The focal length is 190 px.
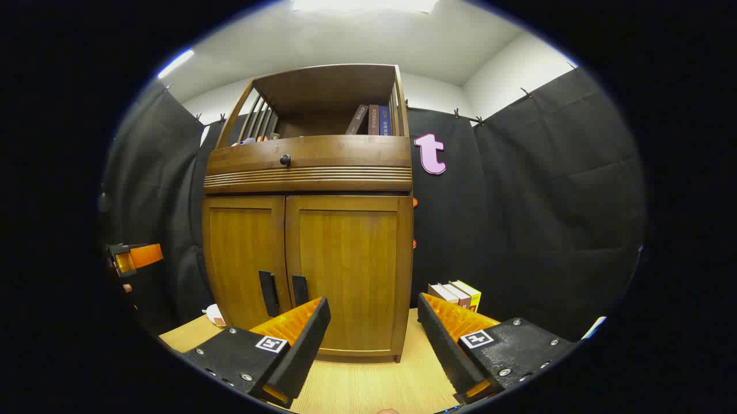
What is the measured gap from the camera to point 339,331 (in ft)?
1.242

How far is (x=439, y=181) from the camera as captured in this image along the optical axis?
1033 mm

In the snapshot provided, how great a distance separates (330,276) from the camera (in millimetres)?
389

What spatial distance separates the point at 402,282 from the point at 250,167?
0.486m

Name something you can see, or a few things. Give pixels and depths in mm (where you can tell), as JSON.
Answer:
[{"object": "pale wood tabletop", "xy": [368, 385]}, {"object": "round knob", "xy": [284, 160], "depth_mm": 364}, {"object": "shoe cabinet", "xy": [308, 253], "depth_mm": 389}]

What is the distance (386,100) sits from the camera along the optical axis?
72.0cm

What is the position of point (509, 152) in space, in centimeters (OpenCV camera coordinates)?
(87.4, -42.0, 85.2)

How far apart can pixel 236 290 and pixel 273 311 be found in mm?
145

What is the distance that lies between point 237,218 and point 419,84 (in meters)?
2.579

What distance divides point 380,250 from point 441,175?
0.836m

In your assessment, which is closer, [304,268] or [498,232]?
[304,268]

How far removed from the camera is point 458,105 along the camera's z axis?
180.5 cm

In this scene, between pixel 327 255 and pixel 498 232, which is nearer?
pixel 327 255

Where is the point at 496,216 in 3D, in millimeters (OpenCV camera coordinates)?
(806, 39, 983)

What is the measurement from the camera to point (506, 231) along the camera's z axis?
0.882 m

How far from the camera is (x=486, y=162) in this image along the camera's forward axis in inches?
42.47

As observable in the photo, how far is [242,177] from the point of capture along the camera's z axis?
370 millimetres

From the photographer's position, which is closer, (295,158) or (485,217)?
(295,158)
